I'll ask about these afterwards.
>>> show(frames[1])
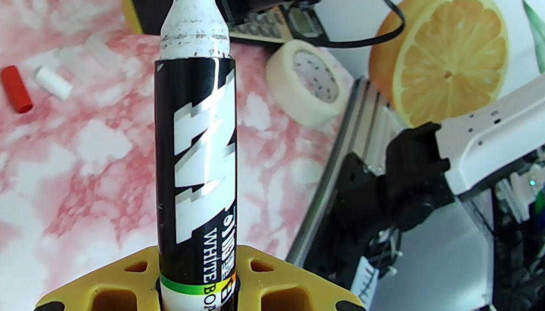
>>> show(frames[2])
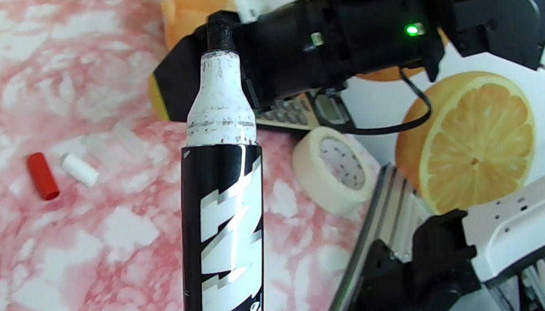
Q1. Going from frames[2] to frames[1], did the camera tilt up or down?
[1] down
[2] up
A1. 1

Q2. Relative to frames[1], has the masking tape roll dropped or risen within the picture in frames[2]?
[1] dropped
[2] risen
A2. 1

